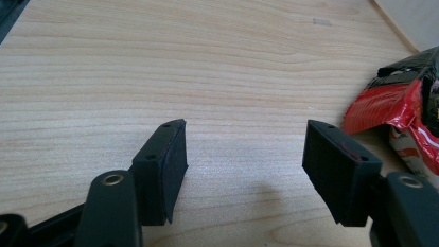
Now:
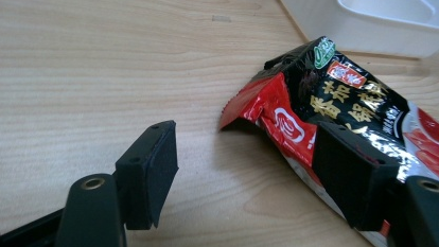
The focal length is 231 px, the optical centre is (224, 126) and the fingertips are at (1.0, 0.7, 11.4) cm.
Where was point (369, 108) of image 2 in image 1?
out of view
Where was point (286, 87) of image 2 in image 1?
[421, 96]
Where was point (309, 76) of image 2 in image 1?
[436, 87]
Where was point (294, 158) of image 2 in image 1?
out of view
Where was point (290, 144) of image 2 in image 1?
out of view
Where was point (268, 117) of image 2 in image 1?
[415, 127]
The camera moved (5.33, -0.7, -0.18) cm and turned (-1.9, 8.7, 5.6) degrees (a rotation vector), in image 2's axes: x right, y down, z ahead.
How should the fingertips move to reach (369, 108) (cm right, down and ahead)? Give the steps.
Same point in image 1: out of view, so can't triangulate
Depth by eye ≈ 17.7 cm
Right of the camera ≈ 11.3 cm
Down from the camera ≈ -1.4 cm
From the fingertips = (right, down, depth) − fingertips = (11.3, -1.4, 17.7) − (1.0, 0.7, 11.4) = (10.3, -2.1, 6.3) cm
Is that point where the fingertips would close? no
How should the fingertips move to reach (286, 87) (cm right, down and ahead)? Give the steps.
Same point in image 1: (421, 96)
Lens distortion: small
With the camera's turn undone = (421, 96) rotated by (1.9, -8.7, -5.6) degrees = (364, 76)
Parallax in x = 364 − 286 = 78 px
Pixels from centre = 364 − 224 = 140 px
Depth = (focal length × move right − pixels from centre × move ahead) / parallax = (231 × 5.33 − 140 × (-0.18)) / 78 = (1231.23 − (-25.2)) / 78 = 1256.43 / 78 = 16.1 cm
Right of the camera = (x − centre x) × depth / focal length = (286 − 224) × 16.1 / 231 = 4.3 cm
Down from the camera = (y − centre y) × depth / focal length = (87 − 126) × 16.1 / 231 = -2.7 cm
From the fingertips = (right, down, depth) − fingertips = (4.3, -2.7, 16.1) − (1.0, 0.7, 11.4) = (3.3, -3.4, 4.7) cm
Is that point where the fingertips would close? no
